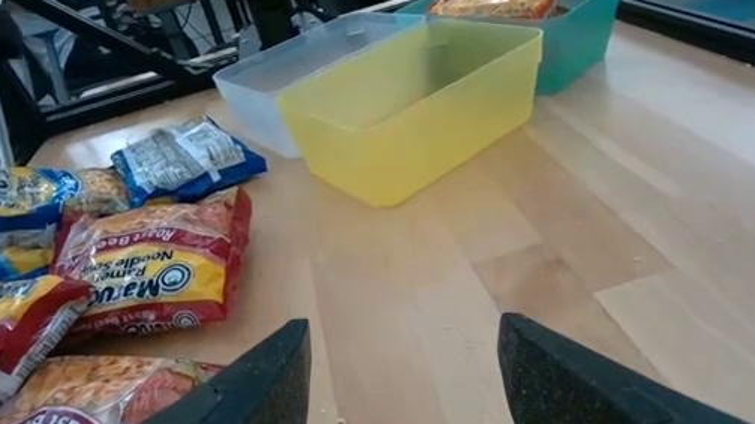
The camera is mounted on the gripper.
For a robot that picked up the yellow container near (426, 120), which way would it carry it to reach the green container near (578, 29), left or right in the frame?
right
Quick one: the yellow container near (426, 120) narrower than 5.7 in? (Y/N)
N
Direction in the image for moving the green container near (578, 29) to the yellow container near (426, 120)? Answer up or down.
down
